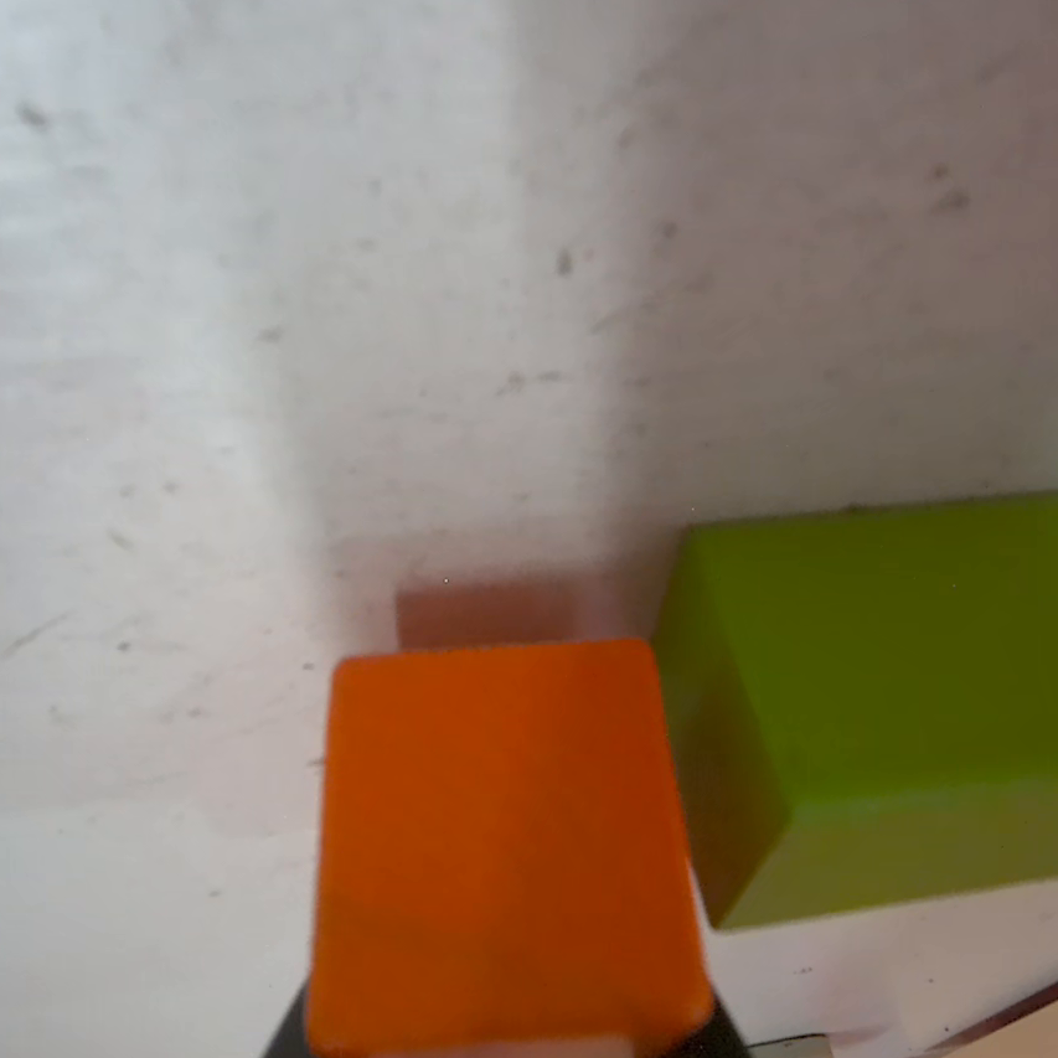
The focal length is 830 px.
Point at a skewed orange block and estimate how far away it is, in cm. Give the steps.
Position in the image: (507, 937)
Edge pixels: (319, 886), (689, 863)
Size in pixels = √((689 − 319)² + (886 − 863)²) = 371 px
Physical size ≈ 3.1 cm
Depth = focal length × physical size / size in pixels = 830 × 3.1 / 371 = 6.9 cm
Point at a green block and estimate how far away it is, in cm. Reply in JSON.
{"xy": [979, 695], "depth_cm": 7.5}
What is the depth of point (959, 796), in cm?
7.0
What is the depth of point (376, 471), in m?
0.076
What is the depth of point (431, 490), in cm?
7.9
